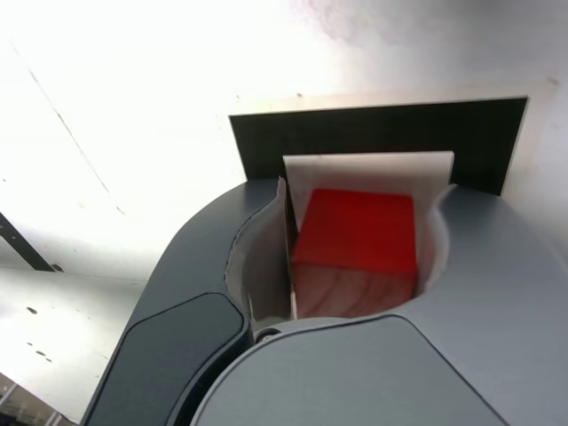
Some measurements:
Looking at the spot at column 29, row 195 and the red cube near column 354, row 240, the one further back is the spot at column 29, row 195.
